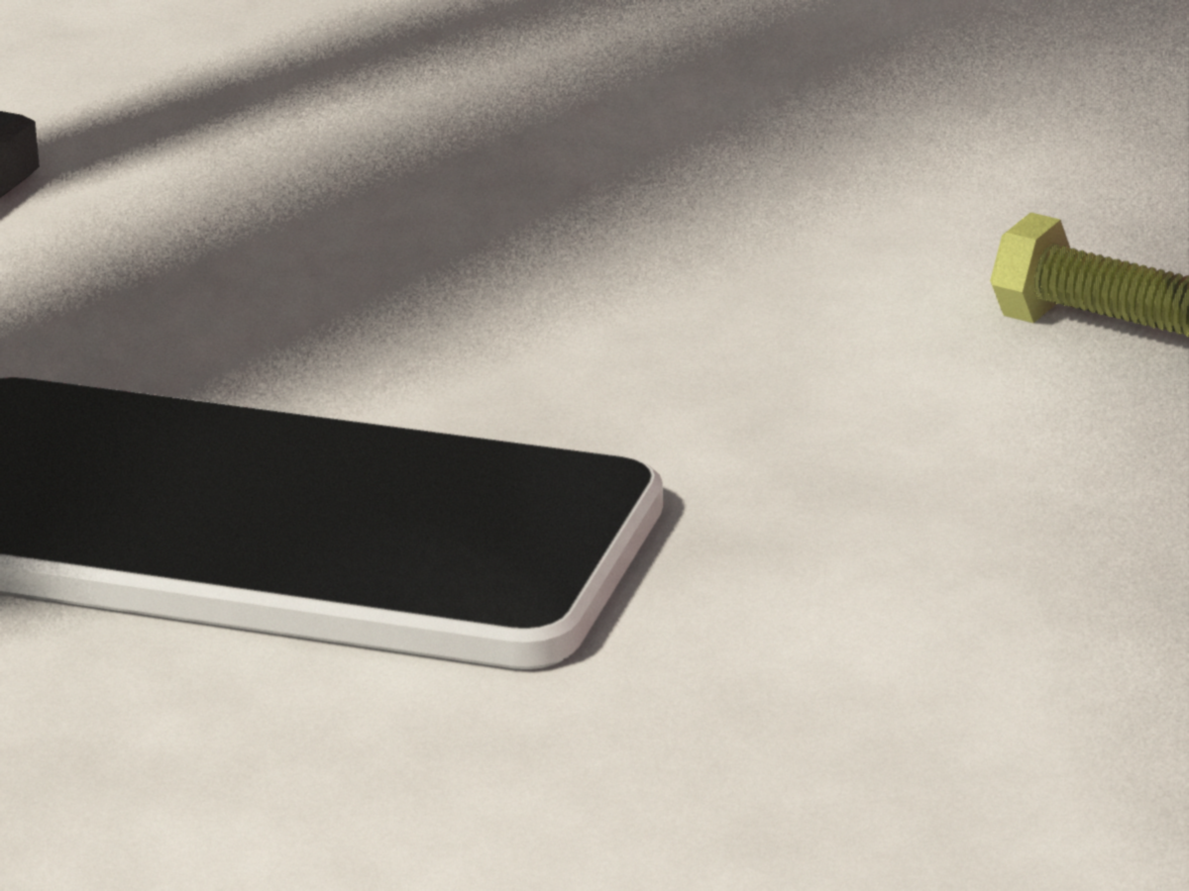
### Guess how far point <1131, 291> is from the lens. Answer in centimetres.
86.9 centimeters

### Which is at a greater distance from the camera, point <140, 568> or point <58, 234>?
Point <58, 234>

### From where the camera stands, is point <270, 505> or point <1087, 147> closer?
Point <270, 505>

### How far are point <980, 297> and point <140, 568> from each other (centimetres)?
19.9 centimeters

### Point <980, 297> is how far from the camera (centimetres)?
89.5 centimeters

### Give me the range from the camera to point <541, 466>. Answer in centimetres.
81.9 centimeters

